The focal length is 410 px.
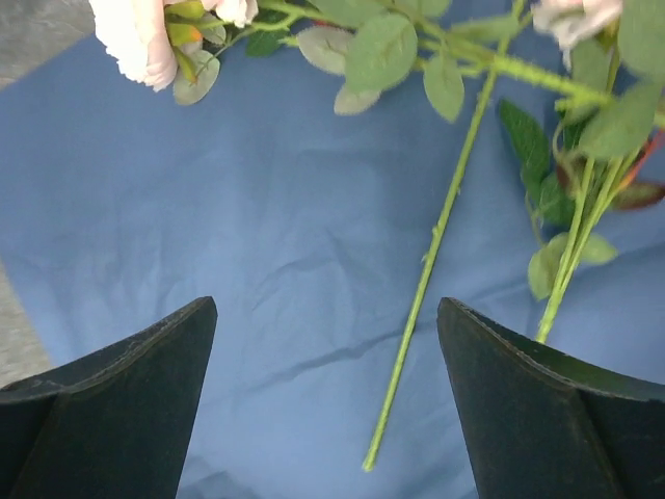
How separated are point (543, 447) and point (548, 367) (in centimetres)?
1.6

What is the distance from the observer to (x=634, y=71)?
0.180 meters

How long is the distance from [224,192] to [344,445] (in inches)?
7.94

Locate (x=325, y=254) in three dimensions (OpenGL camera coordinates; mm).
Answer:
(-3, -2, -274)

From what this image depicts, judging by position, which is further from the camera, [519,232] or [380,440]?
[380,440]

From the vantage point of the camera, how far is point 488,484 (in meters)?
0.103

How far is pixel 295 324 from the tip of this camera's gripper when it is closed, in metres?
0.144

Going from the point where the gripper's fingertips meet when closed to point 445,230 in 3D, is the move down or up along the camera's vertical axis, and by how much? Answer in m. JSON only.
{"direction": "up", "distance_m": 0.033}

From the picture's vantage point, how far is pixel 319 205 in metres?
0.268

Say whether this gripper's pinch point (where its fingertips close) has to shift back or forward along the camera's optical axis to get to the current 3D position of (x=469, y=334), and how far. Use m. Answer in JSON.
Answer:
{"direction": "back", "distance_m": 0.033}

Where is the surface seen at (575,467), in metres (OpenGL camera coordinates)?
(0.041, -0.036, -0.067)

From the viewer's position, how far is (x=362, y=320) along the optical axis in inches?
10.91

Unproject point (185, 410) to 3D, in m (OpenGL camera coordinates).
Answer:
(-0.043, -0.047, -0.118)

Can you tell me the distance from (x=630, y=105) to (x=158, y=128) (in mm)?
274

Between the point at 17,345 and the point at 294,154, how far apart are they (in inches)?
11.55

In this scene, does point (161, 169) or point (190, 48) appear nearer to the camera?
point (190, 48)

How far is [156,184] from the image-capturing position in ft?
0.947

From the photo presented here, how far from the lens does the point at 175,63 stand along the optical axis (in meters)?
0.241

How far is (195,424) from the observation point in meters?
0.319

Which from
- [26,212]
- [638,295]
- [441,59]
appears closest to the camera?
[441,59]

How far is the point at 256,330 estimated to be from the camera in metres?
0.294

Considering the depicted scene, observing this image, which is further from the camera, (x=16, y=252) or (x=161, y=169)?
(x=16, y=252)

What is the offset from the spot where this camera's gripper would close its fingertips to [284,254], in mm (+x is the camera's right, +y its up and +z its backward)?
(-30, 18, -130)

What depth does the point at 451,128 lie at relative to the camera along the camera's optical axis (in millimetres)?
243

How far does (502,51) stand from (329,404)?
0.826 feet

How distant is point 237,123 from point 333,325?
0.151 m

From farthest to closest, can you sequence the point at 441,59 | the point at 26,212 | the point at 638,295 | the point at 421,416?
the point at 26,212
the point at 421,416
the point at 638,295
the point at 441,59
